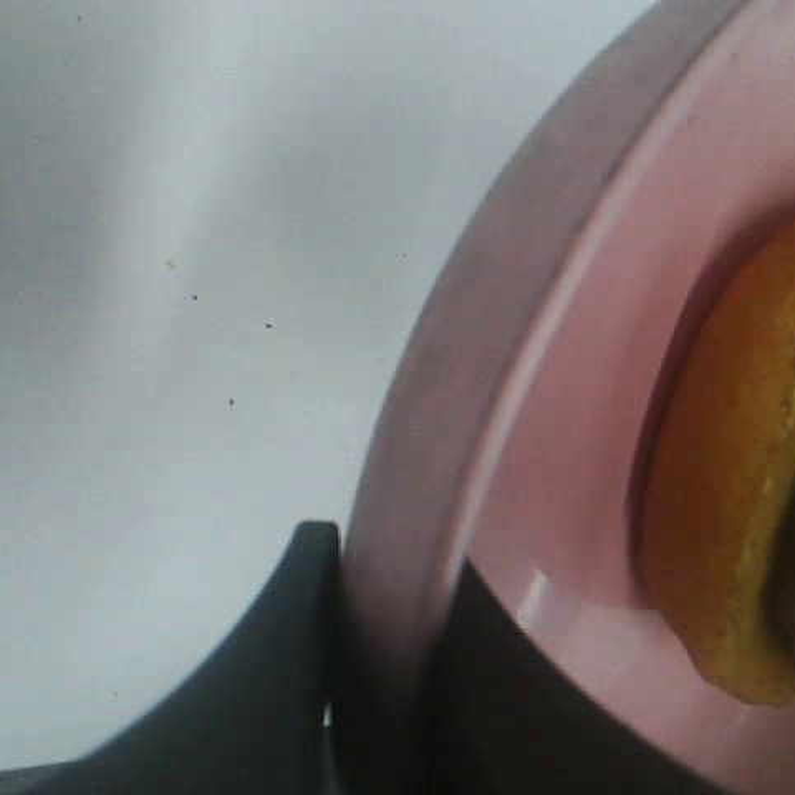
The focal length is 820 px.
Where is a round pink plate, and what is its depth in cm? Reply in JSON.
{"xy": [731, 115], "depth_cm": 13.2}
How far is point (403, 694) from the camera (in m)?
0.085
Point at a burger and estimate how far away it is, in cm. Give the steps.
Pixel: (769, 545)
Opposite edges: (767, 240), (767, 703)
Size in the image = 703 - 240 = 463 px
True size ≈ 8.3 cm
Distance = focal length × true size / size in the image = 820 × 8.3 / 463 = 14.7 cm
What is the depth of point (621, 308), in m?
0.136
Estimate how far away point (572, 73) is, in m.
0.365
